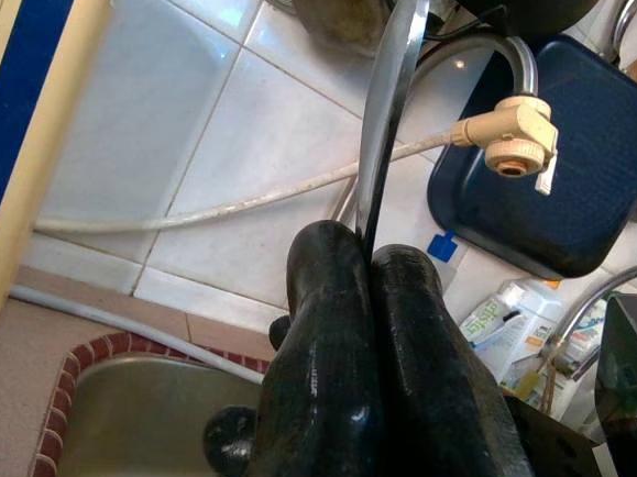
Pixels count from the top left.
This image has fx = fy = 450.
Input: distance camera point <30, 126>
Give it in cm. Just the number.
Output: 23.7
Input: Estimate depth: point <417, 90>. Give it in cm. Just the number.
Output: 51.6
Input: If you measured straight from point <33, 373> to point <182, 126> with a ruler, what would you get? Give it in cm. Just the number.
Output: 24.3
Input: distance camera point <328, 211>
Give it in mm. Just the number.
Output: 507
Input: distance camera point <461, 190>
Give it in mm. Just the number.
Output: 518
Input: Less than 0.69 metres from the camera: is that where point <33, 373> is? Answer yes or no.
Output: Yes.
